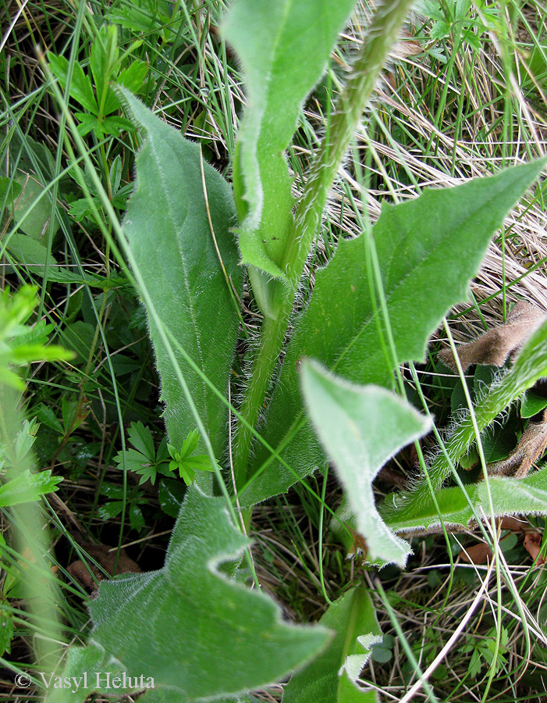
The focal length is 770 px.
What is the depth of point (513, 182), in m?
0.23
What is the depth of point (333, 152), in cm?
23.6
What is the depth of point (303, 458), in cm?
27.7
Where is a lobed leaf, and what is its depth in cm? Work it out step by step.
Pixel: (184, 269)
Edge pixels: (131, 94), (215, 454)
Span in pixels = √((215 - 131)² + (454 - 94)²) = 370 px
Actual span ≈ 13.0 cm
Distance from the camera = focal length · actual span / span in pixels = 770 · 13.0 / 370 = 27.1 cm
